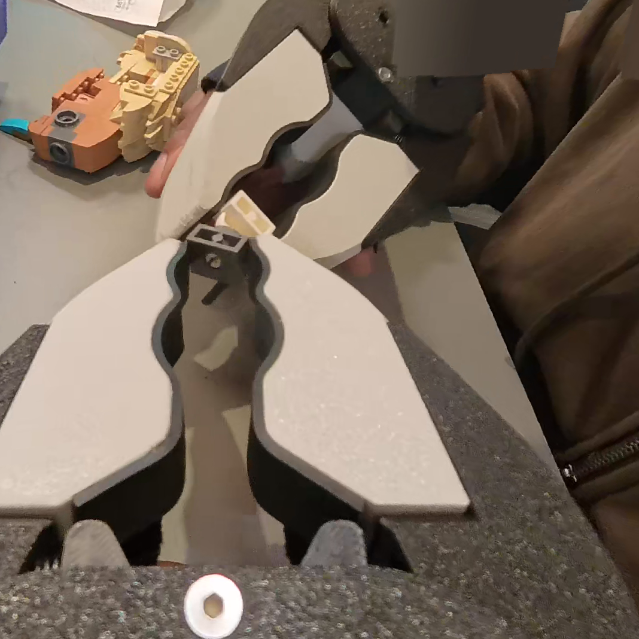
Input: In the actual world, the spot at column 571, row 240 is how far from the spot at column 149, row 541?
Output: 24.4 cm
Input: what's the gap in depth from the spot at column 15, row 512 to the spot at column 57, row 93
Output: 17.0 cm
Input: From the camera's point of view, which is nearer: the spot at column 596, row 400 or the spot at column 370, row 27?
Output: The spot at column 370, row 27
